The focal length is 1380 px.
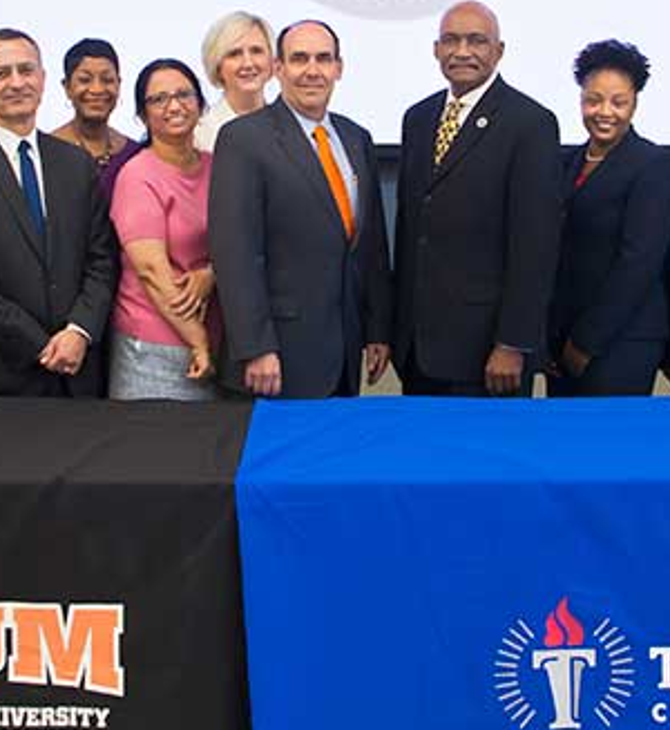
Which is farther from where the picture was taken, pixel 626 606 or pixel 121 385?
pixel 121 385

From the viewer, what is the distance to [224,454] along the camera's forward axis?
2.27 metres

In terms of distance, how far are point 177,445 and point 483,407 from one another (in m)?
0.63

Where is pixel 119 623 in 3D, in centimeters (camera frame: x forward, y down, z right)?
(214, 40, -33)

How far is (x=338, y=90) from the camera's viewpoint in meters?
4.93

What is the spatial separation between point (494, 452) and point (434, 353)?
889 mm

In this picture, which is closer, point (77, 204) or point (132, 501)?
point (132, 501)

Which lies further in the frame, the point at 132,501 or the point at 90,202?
the point at 90,202

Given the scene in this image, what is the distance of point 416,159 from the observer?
10.4 feet

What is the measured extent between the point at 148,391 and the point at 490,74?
1.06 meters

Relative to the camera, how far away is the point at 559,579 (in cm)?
215

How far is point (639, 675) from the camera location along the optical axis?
7.17 feet

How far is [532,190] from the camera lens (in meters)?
3.00

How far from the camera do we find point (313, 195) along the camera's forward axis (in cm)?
290

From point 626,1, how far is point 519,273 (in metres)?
2.31

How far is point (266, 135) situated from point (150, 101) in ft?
0.88

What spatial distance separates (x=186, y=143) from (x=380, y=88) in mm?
2088

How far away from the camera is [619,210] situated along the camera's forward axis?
3.13 meters

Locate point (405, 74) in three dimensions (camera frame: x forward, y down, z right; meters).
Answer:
(4.94, -1.05, 0.26)

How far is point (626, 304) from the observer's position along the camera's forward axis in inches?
122

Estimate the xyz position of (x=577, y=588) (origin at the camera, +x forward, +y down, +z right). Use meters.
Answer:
(2.16, 0.34, 0.37)
